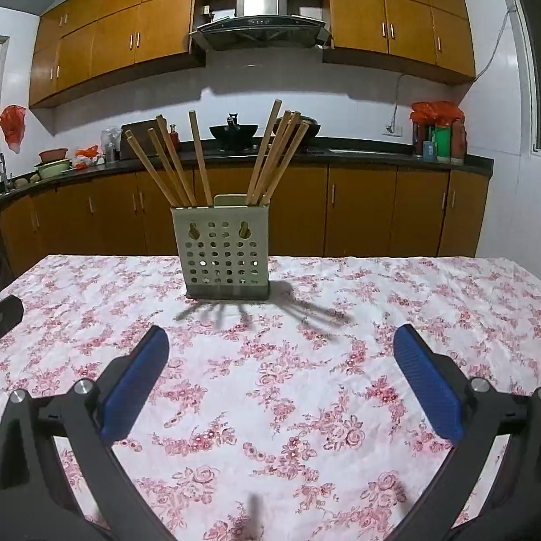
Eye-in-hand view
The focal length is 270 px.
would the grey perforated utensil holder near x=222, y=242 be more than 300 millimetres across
no
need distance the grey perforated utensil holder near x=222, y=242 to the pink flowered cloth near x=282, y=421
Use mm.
240 millimetres
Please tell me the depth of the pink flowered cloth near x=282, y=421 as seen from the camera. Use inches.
8.5 inches
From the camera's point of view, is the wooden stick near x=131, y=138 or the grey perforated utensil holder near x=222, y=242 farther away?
the grey perforated utensil holder
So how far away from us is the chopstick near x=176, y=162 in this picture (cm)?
29.3 centimetres
